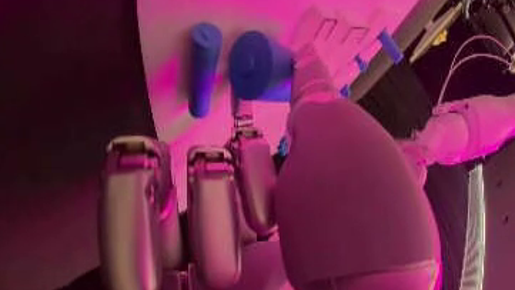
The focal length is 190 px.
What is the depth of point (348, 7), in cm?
16.1
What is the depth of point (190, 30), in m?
0.08
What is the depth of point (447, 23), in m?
1.13
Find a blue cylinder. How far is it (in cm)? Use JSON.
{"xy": [206, 40], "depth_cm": 8.0}
